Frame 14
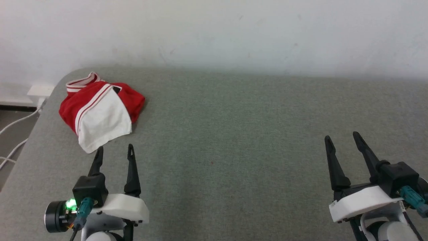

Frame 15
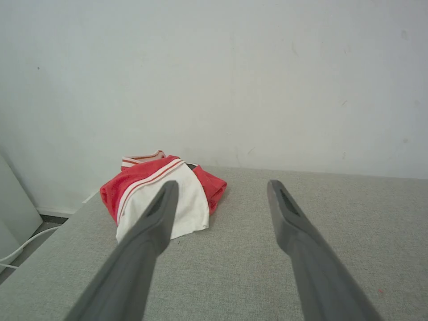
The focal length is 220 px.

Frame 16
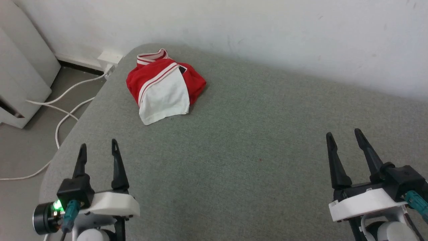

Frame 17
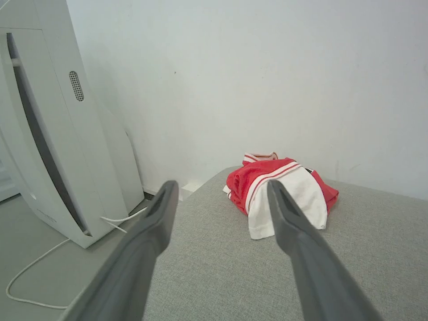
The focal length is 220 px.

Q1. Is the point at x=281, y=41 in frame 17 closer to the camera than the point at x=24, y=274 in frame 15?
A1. nope

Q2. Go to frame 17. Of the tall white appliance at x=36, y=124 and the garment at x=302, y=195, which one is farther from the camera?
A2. tall white appliance

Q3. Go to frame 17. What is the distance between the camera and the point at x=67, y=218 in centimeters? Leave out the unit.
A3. 80.3

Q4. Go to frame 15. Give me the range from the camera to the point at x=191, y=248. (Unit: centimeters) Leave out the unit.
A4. 28.4

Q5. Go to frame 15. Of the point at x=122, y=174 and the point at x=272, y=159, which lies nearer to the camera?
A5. point at x=122, y=174

